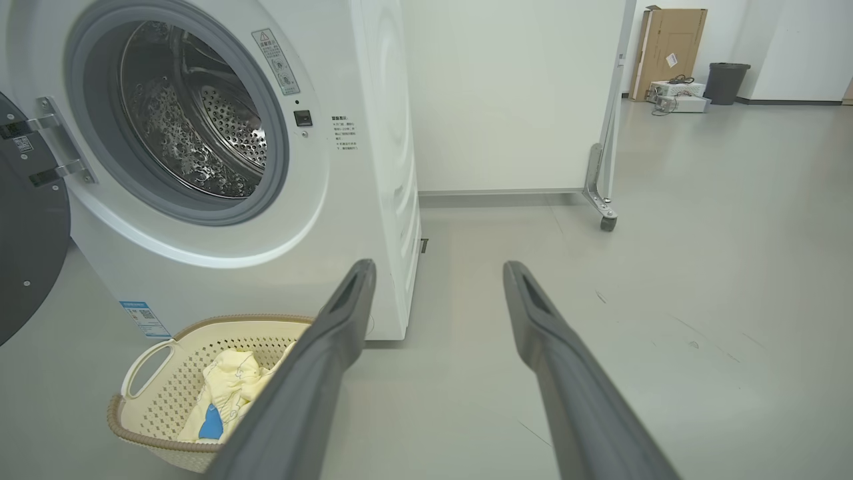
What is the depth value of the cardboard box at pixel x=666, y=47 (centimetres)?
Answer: About 244.1 centimetres.
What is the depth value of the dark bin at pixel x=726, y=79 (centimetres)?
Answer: About 229.2 centimetres.
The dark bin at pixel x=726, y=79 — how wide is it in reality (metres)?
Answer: Somewhere near 0.233 metres.
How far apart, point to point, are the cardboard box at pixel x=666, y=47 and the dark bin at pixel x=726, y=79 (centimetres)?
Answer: 49.3 centimetres
